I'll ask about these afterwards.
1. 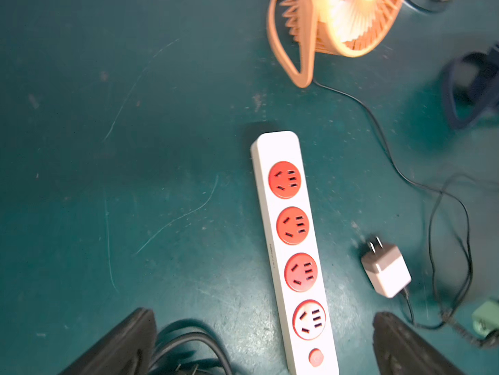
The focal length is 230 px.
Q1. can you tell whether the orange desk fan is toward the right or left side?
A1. Right

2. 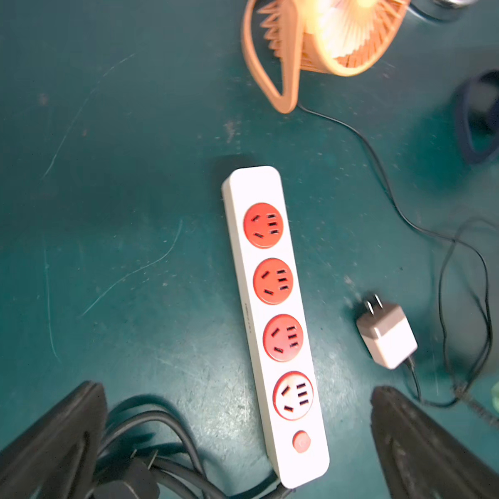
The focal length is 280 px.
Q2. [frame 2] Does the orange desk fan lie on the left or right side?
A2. Right

